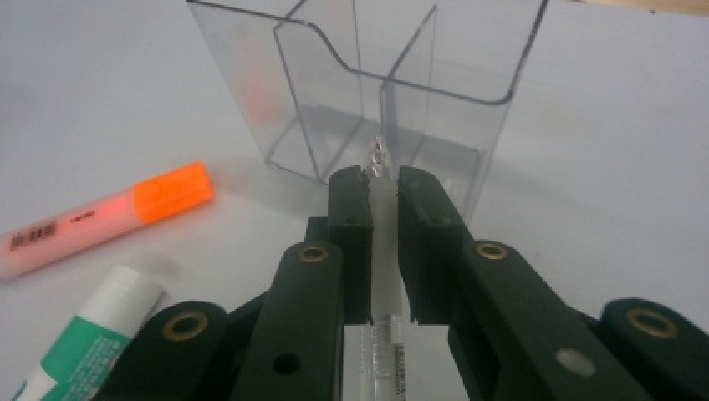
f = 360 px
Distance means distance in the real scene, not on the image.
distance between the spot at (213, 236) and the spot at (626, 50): 29.9cm
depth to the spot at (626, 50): 25.2cm
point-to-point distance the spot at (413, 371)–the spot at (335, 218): 10.2cm
